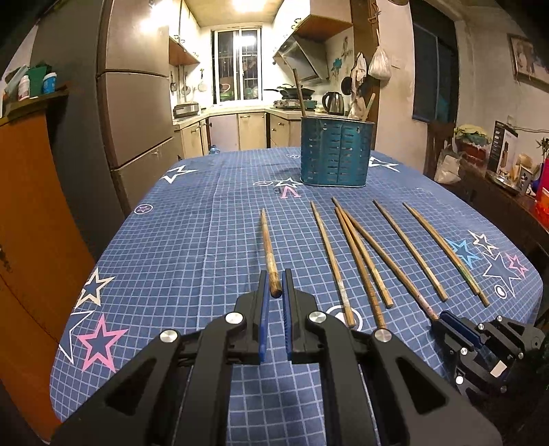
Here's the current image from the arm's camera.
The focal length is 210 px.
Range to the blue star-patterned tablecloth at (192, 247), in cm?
Around 26.4 centimetres.

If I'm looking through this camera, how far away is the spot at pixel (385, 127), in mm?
Around 1248 millimetres.

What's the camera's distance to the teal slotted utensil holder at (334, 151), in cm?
Around 37.8 centimetres.

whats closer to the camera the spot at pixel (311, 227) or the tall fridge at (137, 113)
The spot at pixel (311, 227).

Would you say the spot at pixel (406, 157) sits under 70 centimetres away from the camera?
Nope.

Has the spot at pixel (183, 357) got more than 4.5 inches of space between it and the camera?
Nope.

